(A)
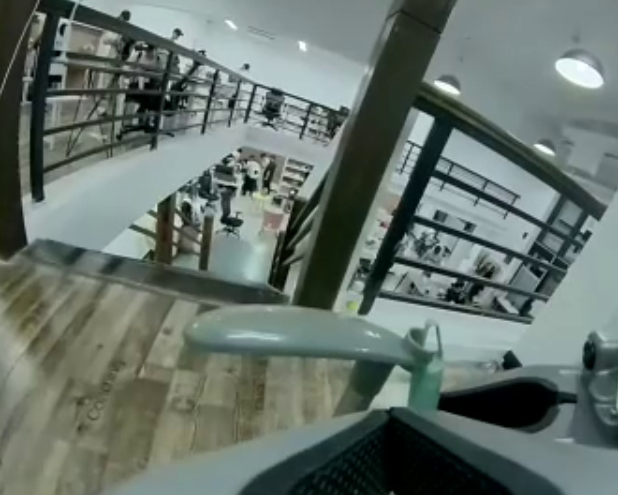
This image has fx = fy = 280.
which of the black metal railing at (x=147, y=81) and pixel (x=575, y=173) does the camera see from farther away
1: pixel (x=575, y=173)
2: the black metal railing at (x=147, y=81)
1
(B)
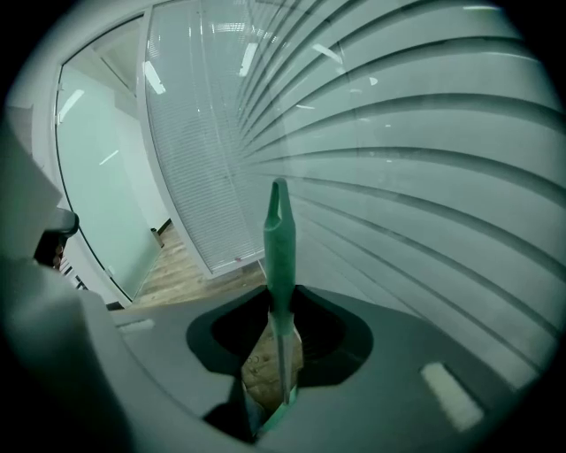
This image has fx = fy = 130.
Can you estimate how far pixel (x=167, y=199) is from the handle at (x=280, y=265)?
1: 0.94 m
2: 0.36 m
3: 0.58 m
1
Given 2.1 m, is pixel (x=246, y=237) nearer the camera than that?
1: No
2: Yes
2
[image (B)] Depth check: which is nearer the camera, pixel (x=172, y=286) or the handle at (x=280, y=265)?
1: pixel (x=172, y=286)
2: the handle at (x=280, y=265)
2
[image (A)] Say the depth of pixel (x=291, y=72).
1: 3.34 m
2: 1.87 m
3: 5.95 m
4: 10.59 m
3
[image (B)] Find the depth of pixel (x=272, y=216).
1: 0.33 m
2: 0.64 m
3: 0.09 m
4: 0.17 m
3
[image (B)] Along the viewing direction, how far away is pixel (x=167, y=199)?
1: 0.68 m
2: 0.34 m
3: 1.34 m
1
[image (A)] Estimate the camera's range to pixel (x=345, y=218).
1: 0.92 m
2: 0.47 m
1
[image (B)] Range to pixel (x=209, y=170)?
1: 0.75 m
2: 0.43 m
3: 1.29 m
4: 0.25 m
1
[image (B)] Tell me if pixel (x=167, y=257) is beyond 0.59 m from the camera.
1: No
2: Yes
2
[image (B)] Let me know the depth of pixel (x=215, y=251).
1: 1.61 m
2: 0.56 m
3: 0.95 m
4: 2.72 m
3
